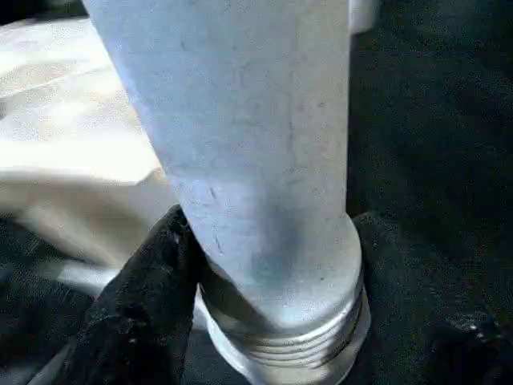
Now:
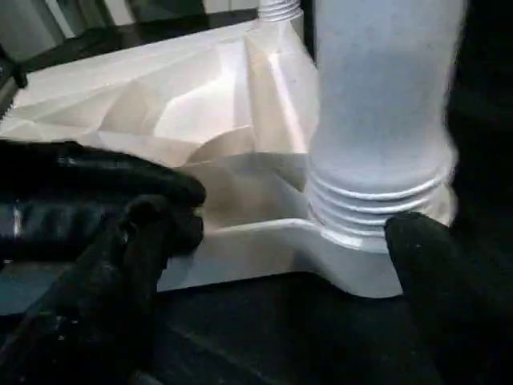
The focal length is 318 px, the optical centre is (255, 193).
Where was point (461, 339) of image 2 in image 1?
on the gripper
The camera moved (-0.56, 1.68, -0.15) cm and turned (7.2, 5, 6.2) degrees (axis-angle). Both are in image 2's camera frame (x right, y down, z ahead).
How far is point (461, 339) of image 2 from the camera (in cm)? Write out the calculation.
Match in image 1: it moves with the camera, so can't triangulate
Estimated depth ≈ 6.7 cm
